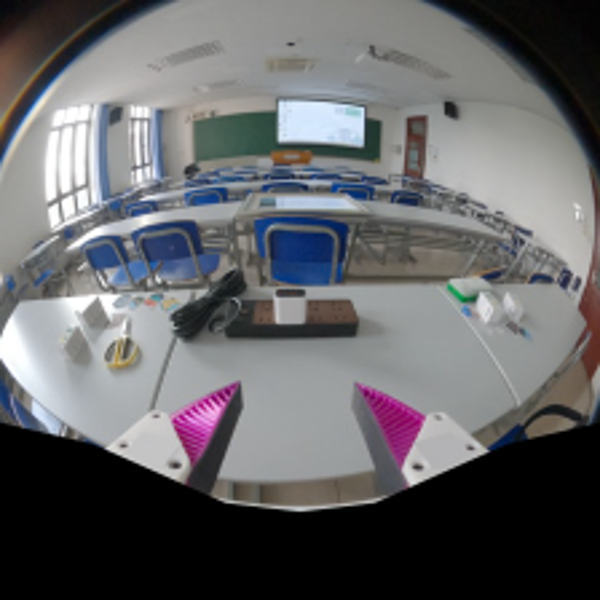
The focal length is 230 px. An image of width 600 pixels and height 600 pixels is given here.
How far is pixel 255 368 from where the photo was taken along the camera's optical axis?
0.337 metres

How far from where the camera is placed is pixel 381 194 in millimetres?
1966

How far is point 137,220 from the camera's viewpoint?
110.7cm

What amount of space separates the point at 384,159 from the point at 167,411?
7874mm

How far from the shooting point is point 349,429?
10.10 inches

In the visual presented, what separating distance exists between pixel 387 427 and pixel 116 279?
164.2cm

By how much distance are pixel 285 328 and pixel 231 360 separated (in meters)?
0.101

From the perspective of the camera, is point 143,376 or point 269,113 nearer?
point 143,376

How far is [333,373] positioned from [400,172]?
7556 millimetres

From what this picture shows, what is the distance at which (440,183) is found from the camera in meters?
4.303

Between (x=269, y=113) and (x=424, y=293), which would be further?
(x=269, y=113)

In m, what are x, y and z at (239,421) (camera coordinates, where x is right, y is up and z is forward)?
(-0.077, -0.156, 0.262)

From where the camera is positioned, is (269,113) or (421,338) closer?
(421,338)

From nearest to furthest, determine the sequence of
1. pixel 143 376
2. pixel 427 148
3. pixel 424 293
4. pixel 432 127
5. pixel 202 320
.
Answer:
1. pixel 143 376
2. pixel 202 320
3. pixel 424 293
4. pixel 432 127
5. pixel 427 148

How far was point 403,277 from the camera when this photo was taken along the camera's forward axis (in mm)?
1722

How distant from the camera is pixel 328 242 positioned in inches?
35.81

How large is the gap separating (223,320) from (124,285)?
1199 millimetres

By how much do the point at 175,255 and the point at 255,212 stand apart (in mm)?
449

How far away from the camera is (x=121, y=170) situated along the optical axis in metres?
3.420

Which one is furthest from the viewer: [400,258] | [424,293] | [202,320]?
[400,258]

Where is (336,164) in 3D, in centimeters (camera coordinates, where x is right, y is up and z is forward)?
(105.8, 397.4, 607.2)

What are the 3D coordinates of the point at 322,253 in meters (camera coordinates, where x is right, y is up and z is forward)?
(0.092, 0.190, 0.953)

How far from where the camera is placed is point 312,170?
3.034m
